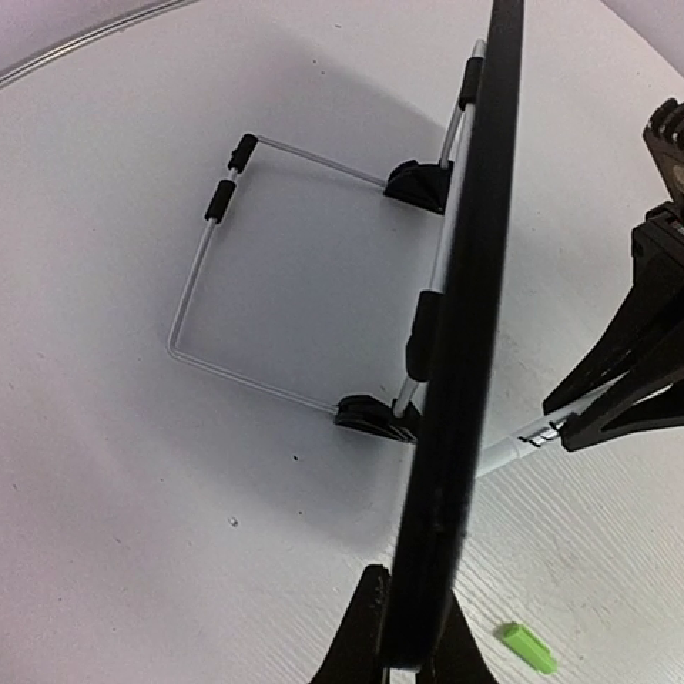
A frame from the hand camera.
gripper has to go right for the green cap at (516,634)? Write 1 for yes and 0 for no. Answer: 1
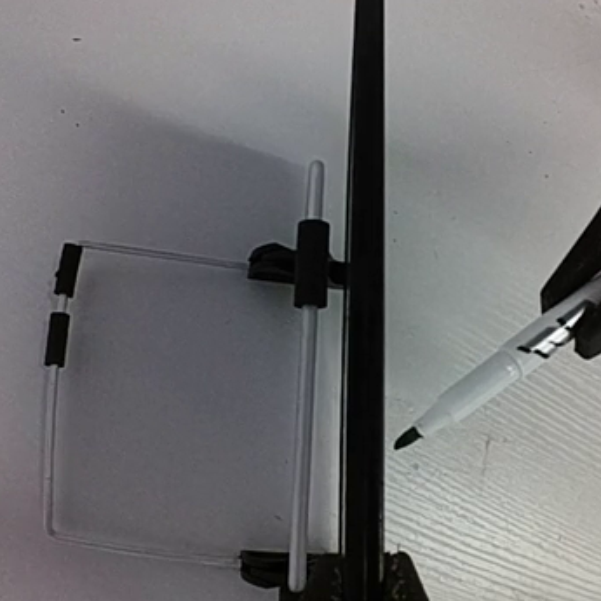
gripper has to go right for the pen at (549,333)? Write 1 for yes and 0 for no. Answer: 1
